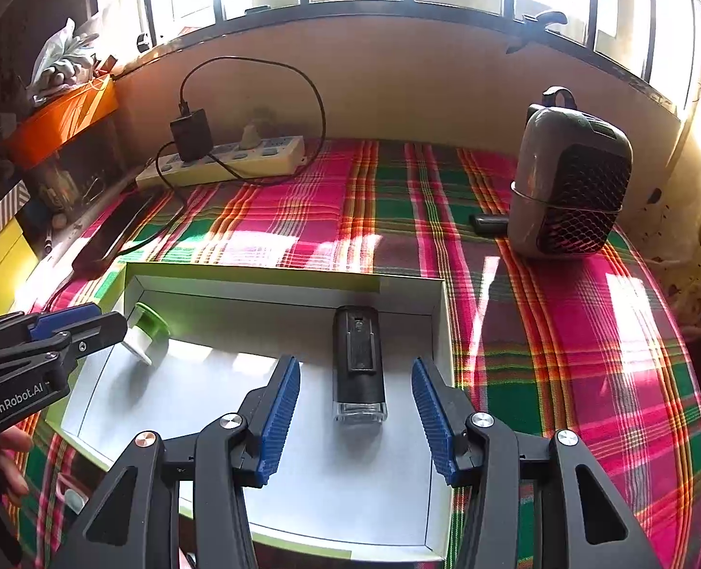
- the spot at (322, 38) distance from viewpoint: 30 cm
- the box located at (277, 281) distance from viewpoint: 19 cm
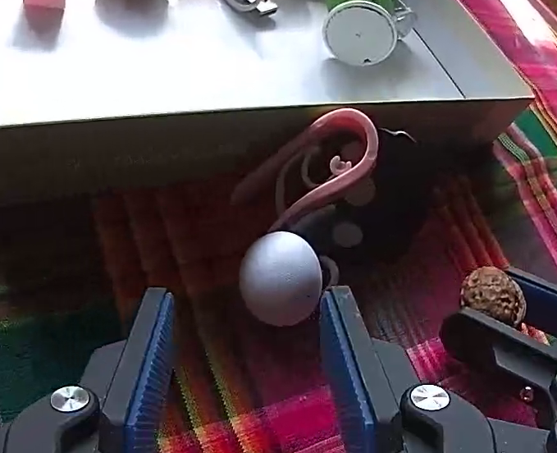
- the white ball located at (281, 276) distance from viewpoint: 13 cm
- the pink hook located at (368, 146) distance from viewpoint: 14 cm
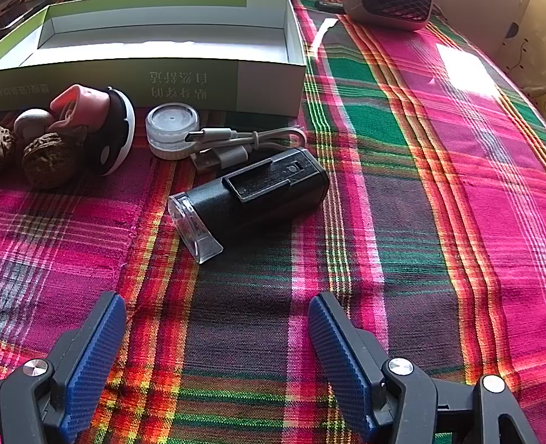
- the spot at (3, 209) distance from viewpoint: 14 cm
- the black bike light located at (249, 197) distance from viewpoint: 13 cm
